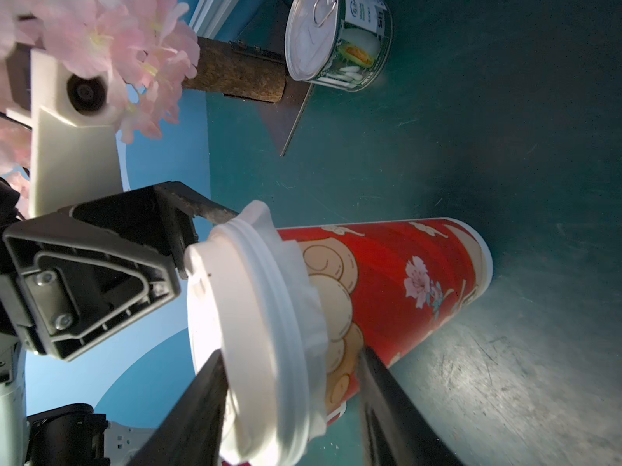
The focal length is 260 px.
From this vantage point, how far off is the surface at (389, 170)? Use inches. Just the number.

9.6

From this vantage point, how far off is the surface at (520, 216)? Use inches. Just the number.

6.9

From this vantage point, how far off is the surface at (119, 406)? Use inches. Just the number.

28.1

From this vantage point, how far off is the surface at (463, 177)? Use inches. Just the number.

7.8

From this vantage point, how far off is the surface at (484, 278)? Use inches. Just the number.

7.1

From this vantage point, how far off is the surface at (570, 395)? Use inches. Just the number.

6.6

